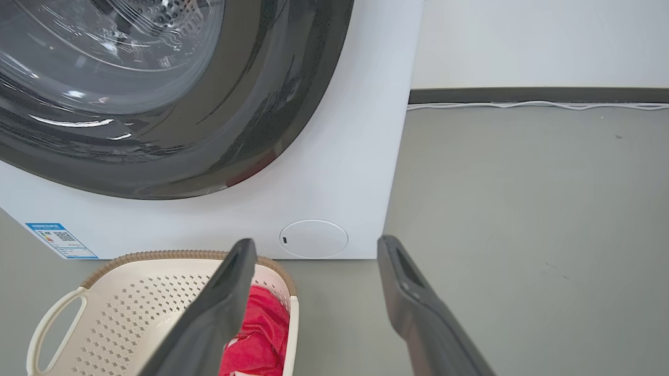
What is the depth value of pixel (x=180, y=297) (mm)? 439
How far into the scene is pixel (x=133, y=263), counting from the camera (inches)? 15.6
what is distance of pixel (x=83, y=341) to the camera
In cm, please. 33.9
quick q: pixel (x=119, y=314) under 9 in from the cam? nope
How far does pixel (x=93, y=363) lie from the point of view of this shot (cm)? 34.4
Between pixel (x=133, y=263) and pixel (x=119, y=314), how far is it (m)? 0.079
